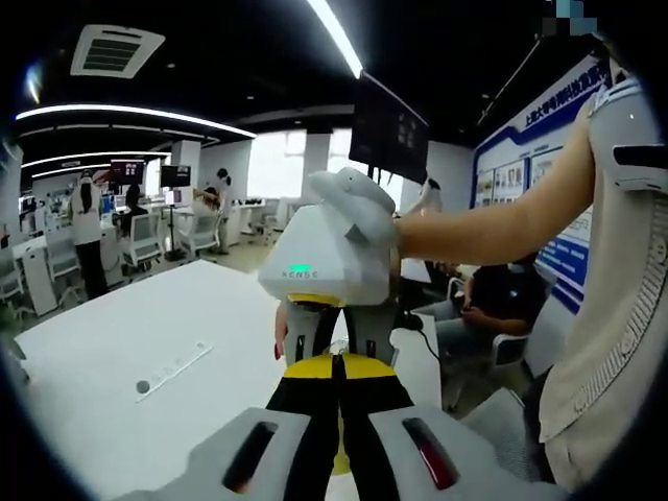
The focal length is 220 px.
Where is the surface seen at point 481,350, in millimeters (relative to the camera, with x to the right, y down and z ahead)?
(758, 525, 902)

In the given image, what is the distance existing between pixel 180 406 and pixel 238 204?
14.830 ft

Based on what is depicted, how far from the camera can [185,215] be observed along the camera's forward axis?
9.550ft

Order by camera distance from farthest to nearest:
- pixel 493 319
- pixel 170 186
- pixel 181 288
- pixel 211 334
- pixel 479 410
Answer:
pixel 170 186 → pixel 493 319 → pixel 181 288 → pixel 211 334 → pixel 479 410

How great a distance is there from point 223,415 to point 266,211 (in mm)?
4642

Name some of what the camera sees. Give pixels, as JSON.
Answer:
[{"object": "white bench", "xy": [136, 334]}]

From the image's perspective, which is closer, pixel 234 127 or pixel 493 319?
pixel 493 319

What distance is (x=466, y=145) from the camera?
3774 millimetres

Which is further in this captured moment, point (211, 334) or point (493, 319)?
point (493, 319)

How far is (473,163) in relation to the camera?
12.505 ft

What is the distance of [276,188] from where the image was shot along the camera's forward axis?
5.254 meters

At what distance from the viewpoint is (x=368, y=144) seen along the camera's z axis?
2.389ft

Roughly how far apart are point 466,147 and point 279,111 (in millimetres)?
4081

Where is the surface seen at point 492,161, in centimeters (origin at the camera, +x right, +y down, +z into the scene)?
(255.0, -148.6, 279.0)

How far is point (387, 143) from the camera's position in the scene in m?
0.797

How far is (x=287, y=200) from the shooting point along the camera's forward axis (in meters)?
5.148

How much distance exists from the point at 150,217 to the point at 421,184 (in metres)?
2.702

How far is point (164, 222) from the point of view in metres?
3.325
